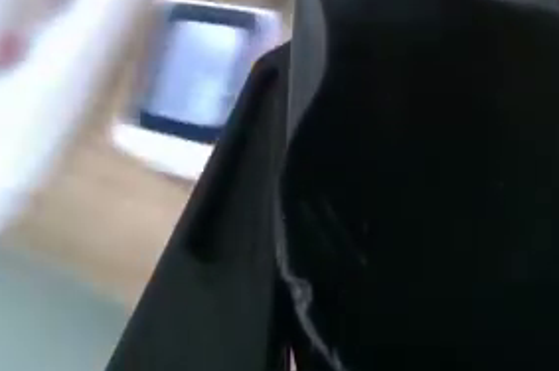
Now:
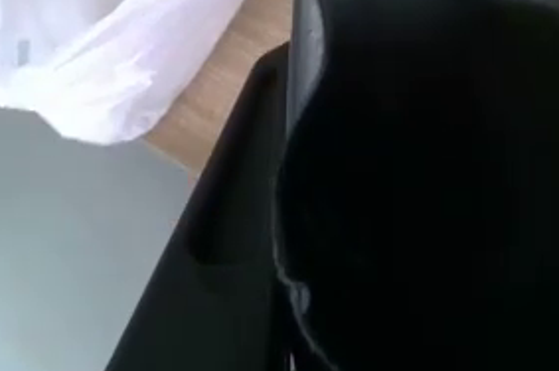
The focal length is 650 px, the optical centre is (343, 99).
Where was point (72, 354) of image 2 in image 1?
out of view
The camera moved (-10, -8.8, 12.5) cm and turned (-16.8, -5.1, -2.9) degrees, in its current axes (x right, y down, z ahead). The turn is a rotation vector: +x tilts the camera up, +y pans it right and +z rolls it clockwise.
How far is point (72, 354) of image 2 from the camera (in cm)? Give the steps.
Match in image 1: out of view, so can't triangulate
Depth by eye ≈ 120.7 cm
